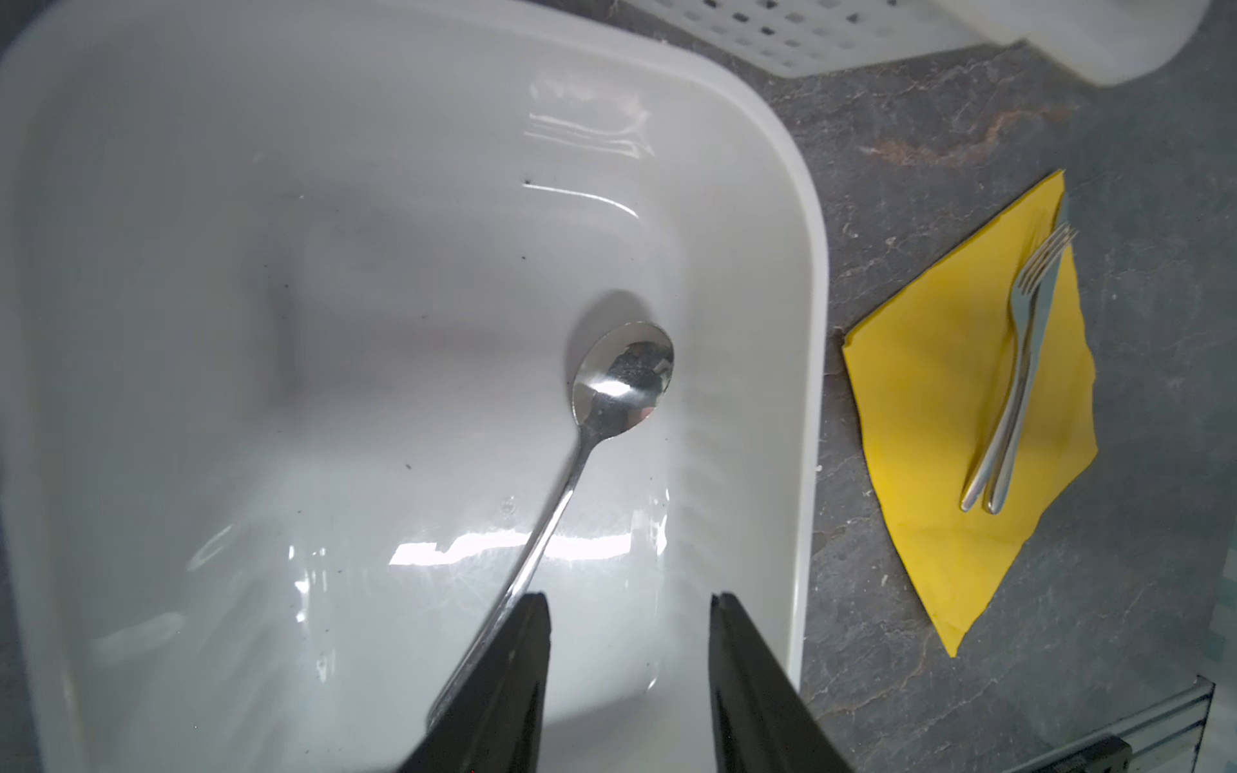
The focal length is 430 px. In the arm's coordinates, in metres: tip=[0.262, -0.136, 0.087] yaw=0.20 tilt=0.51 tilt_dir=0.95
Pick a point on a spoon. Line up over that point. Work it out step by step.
Spoon: pixel (569, 482)
Where the gripper would land: (546, 492)
Offset right in the picture ≈ 0.009 m
Offset up in the picture ≈ 0.003 m
Picture right, in the arm's axes = (cos(yaw), sin(yaw)) = (cos(0.20), sin(0.20)) = (0.980, 0.199)
Picture up, in the arm's axes = (-sin(yaw), cos(yaw)) = (-0.199, 0.980)
Move = offset right × picture right + offset up × picture up = 0.009 × (0.980, 0.199) + 0.003 × (-0.199, 0.980) = (0.008, 0.005) m
Goal = tip + move = (0.262, -0.136) + (0.008, 0.005) = (0.270, -0.131) m
Distance to move = √(0.008² + 0.005²) = 0.009 m
Lined up before the move (within 0.02 m)? 0.009 < 0.02, so yes
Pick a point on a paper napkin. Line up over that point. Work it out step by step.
Paper napkin: pixel (938, 401)
Where the gripper would land: (546, 492)
Offset right in the picture ≈ 0.224 m
Offset up in the picture ≈ 0.016 m
Picture right, in the arm's axes = (cos(yaw), sin(yaw)) = (cos(0.20), sin(0.20)) = (0.980, 0.199)
Picture up, in the arm's axes = (-sin(yaw), cos(yaw)) = (-0.199, 0.980)
Move = offset right × picture right + offset up × picture up = 0.224 × (0.980, 0.199) + 0.016 × (-0.199, 0.980) = (0.216, 0.060) m
Goal = tip + move = (0.262, -0.136) + (0.216, 0.060) = (0.478, -0.076) m
Distance to move = √(0.216² + 0.060²) = 0.224 m
Lined up before the move (within 0.02 m)? 0.224 ≥ 0.02, so no
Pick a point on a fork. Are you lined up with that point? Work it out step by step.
Fork: pixel (1028, 281)
Where the gripper would land: (546, 492)
Offset right in the picture ≈ 0.296 m
Offset up in the picture ≈ 0.080 m
Picture right, in the arm's axes = (cos(yaw), sin(yaw)) = (cos(0.20), sin(0.20)) = (0.980, 0.199)
Picture up, in the arm's axes = (-sin(yaw), cos(yaw)) = (-0.199, 0.980)
Move = offset right × picture right + offset up × picture up = 0.296 × (0.980, 0.199) + 0.080 × (-0.199, 0.980) = (0.274, 0.137) m
Goal = tip + move = (0.262, -0.136) + (0.274, 0.137) = (0.536, 0.001) m
Distance to move = √(0.274² + 0.137²) = 0.306 m
Lined up (within 0.02 m)? 0.306 ≥ 0.02, so no
